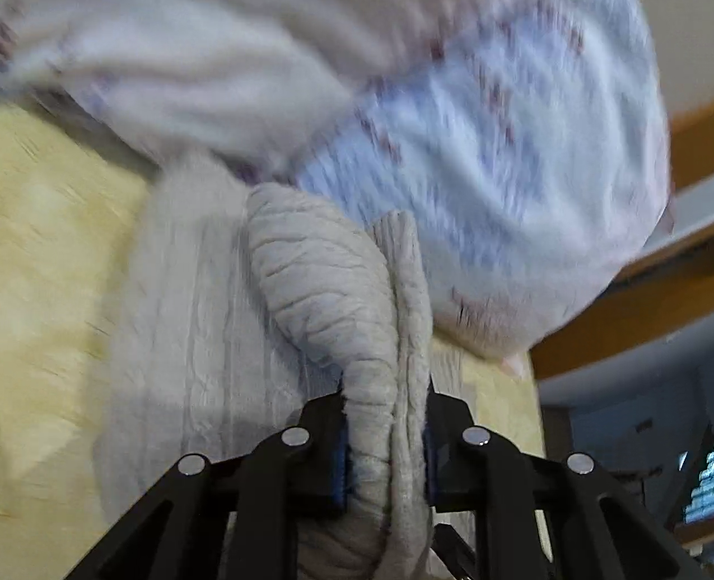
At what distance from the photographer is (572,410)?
11.062ft

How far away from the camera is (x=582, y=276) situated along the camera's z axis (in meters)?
0.305

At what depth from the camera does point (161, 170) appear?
18.4cm

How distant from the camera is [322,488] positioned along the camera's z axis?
6.6 cm

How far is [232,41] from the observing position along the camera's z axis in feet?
0.447

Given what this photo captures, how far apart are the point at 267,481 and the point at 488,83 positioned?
9.54 inches

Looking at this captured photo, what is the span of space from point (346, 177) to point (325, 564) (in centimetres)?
21.2

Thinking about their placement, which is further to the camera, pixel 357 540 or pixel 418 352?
pixel 418 352

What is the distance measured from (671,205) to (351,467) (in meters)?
0.596

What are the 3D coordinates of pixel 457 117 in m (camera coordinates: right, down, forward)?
(0.065, -0.116, 0.203)

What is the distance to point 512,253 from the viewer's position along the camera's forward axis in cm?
26.3

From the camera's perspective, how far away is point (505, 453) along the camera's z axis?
0.068 meters

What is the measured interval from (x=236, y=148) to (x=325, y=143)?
6.6 centimetres

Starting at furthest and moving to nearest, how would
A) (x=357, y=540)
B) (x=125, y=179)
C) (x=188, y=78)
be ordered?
1. (x=125, y=179)
2. (x=188, y=78)
3. (x=357, y=540)

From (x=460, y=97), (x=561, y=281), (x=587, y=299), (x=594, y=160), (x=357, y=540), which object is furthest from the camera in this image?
(x=587, y=299)

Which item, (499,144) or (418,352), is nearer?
(418,352)

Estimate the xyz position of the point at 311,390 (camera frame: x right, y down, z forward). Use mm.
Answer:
(-19, 41, 136)

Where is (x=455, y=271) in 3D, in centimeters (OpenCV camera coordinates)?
(7.9, -1.5, 27.1)

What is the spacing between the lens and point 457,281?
0.279m

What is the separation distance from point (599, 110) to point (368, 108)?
0.190 m

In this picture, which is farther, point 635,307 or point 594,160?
point 635,307

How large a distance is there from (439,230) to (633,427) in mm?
4401

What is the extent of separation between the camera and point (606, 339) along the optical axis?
1.309m
